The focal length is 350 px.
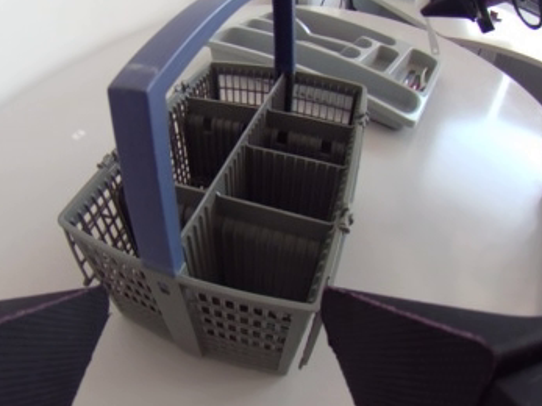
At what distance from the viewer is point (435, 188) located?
38.3 centimetres

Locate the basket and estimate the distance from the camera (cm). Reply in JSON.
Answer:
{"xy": [253, 216], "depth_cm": 20.8}

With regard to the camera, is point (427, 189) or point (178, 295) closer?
point (178, 295)

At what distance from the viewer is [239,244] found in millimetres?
223

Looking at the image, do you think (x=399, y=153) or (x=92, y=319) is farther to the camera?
(x=399, y=153)

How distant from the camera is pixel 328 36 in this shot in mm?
671

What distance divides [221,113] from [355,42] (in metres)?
0.430

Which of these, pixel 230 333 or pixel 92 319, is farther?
pixel 230 333

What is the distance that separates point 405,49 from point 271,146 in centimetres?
45.2

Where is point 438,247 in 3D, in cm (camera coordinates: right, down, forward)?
(16.8, 4.3, 32.4)

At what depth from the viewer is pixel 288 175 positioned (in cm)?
24.8

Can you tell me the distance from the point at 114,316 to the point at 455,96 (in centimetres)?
61.6

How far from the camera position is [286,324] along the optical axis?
17.0 cm

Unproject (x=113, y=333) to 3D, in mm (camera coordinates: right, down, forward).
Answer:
(-122, 104, 246)

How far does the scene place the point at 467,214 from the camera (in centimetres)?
35.6

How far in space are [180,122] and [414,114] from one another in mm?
302

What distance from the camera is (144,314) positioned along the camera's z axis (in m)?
0.228

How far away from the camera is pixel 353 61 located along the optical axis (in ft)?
1.638
